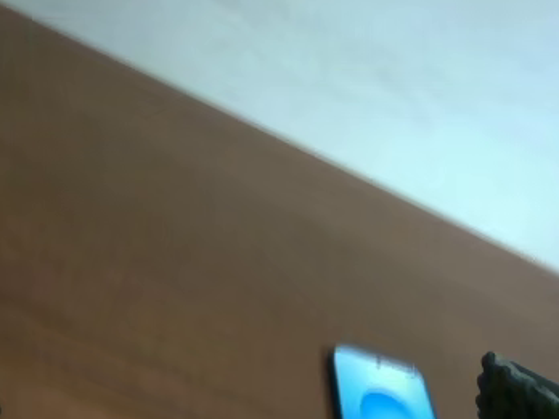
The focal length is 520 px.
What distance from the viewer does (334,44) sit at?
0.57m

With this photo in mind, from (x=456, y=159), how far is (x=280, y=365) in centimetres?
38.4

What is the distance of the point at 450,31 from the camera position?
1.821ft

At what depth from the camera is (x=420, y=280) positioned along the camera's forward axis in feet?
1.68

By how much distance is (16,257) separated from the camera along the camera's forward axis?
1.010ft

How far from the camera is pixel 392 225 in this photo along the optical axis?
0.58m

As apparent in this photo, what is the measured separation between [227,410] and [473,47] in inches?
17.81

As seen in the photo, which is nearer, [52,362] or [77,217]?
[52,362]

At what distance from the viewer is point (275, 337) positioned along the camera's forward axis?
35.9 centimetres

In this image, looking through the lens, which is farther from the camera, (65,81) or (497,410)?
(65,81)

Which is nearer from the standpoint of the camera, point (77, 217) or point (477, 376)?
point (77, 217)

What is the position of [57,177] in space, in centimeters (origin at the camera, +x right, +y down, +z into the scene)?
(-16.9, -2.4, 38.3)

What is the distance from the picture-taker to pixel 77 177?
39.4cm

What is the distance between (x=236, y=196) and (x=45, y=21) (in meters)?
0.33

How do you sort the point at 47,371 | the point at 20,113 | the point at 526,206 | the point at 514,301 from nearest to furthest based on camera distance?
the point at 47,371 → the point at 20,113 → the point at 514,301 → the point at 526,206

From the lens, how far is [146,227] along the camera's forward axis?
386 millimetres

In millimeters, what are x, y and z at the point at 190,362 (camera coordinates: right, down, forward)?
(-54, 91, 309)

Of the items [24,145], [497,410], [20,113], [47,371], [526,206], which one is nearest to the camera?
[497,410]

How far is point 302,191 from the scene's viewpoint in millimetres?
543

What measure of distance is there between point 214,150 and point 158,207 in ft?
0.44

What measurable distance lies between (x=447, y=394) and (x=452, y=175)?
30.8 cm

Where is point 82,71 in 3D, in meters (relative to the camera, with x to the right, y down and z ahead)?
(-0.207, -0.145, 0.531)

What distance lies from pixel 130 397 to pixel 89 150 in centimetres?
23.2
